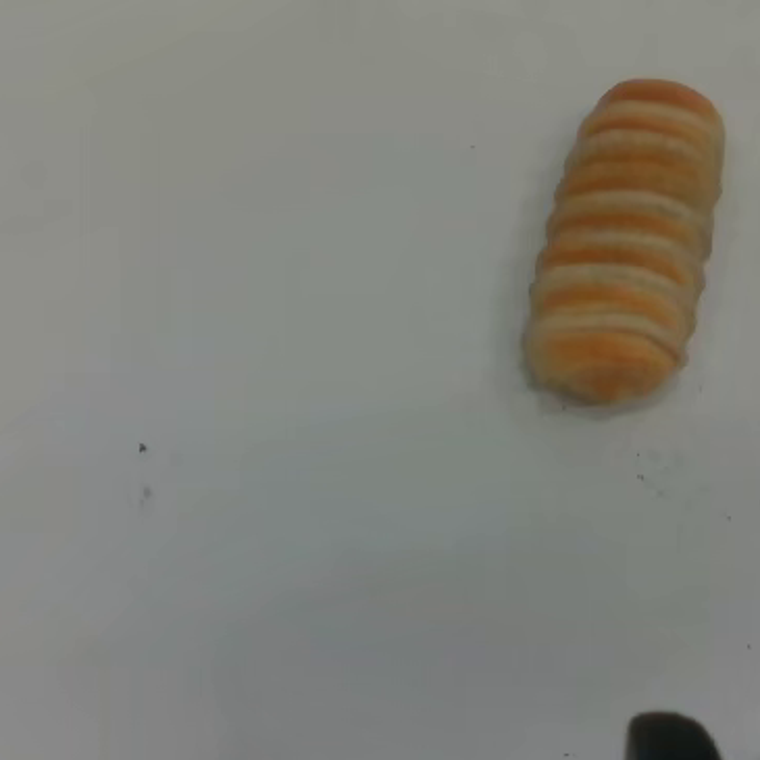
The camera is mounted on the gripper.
For the bread, the width is 6.4 centimeters.
The distance from the camera to the bread comes out to 48.0 centimeters.
